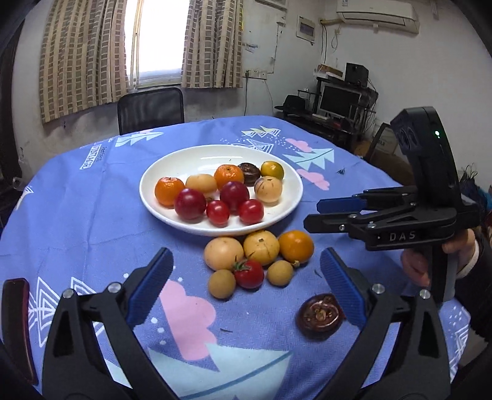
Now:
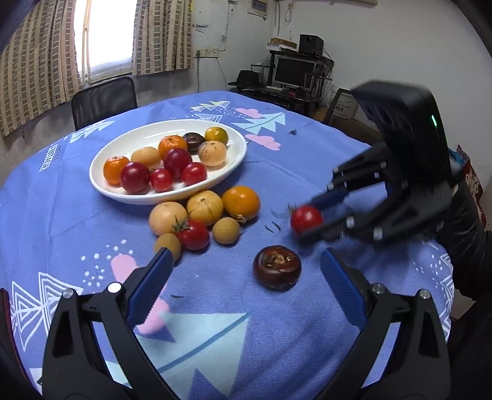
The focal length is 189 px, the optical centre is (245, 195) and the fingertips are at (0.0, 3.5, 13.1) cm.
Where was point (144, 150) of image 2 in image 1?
[201, 177]
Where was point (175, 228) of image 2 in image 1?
[234, 267]
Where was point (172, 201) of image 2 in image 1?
[230, 237]
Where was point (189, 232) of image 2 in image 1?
[246, 272]
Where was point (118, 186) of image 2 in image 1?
[169, 208]
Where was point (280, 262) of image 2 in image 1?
[321, 318]
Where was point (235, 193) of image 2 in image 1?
[293, 237]
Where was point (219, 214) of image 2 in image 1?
[275, 256]
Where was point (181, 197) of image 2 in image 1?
[238, 234]
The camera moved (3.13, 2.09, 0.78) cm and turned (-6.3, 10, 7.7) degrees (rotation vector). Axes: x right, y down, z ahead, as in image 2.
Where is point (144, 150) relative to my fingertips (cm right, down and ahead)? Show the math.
Match in image 1: (201, 177)
Lens distortion: too large to triangulate
Estimated depth ≈ 22.9 cm
Right of the camera ≈ -13.9 cm
Down from the camera ≈ -6.2 cm
Offset = (right, down, depth) - fingertips = (-13.9, -6.2, 22.9) - (0.0, 3.5, 13.1) = (-13.9, -9.7, 9.8) cm
Between the fingers? no
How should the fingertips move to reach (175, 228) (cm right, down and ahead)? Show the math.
Match in image 1: (234, 267)
Lens distortion: too large to triangulate
Estimated depth ≈ 16.2 cm
Right of the camera ≈ -6.4 cm
Down from the camera ≈ 3.0 cm
Offset = (right, down, depth) - fingertips = (-6.4, 3.0, 16.2) - (0.0, 3.5, 13.1) = (-6.4, -0.5, 3.1) cm
Between the fingers? no
